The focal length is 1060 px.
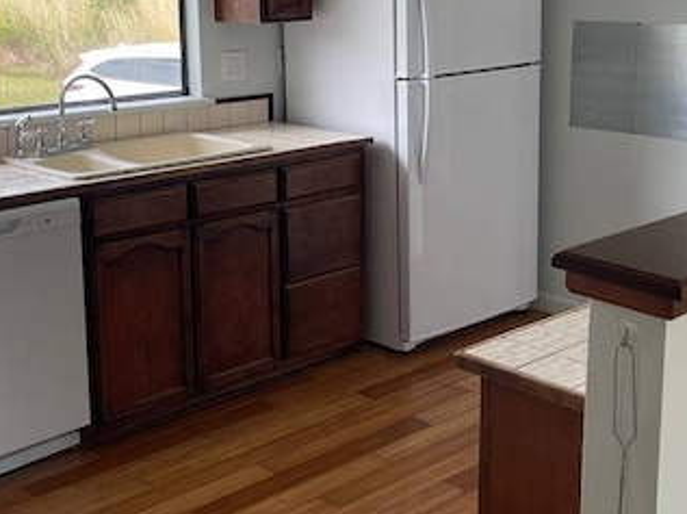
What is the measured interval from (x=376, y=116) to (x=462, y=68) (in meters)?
0.38

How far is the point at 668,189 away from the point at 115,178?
223cm

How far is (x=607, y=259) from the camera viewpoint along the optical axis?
142cm

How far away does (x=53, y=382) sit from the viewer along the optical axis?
3282 mm

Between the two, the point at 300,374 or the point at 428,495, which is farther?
the point at 300,374

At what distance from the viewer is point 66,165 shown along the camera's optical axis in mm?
3532

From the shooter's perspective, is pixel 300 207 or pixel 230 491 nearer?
pixel 230 491

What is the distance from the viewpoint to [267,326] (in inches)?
154

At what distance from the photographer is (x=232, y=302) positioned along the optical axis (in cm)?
378

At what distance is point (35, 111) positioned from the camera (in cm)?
379

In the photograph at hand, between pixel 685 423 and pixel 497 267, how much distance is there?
3.07 m

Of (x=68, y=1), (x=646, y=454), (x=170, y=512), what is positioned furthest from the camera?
(x=68, y=1)

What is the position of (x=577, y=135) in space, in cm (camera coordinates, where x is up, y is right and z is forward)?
(52, 99, 452)

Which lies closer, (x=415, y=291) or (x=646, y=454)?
(x=646, y=454)

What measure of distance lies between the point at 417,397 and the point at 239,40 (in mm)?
1628

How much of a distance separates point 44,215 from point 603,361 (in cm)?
212

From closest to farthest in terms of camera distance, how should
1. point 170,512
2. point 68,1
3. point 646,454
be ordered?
1. point 646,454
2. point 170,512
3. point 68,1

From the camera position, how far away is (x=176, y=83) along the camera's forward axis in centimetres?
424

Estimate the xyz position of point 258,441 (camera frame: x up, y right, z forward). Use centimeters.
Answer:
(-61, -28, 353)

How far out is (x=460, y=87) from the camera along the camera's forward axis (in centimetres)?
411

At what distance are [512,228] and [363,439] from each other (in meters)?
1.37

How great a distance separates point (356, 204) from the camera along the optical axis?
4152mm

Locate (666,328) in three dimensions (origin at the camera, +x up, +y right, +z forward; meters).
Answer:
(-0.09, 0.41, 1.37)
